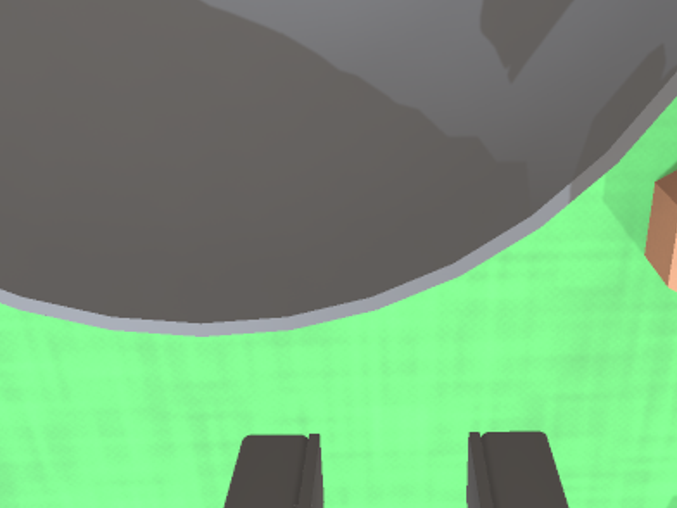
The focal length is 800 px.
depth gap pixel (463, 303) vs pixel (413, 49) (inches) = 2
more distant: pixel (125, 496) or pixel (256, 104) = pixel (125, 496)
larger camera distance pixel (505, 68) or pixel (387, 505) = pixel (387, 505)
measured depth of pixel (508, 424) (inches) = 10
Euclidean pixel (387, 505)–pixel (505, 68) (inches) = 6
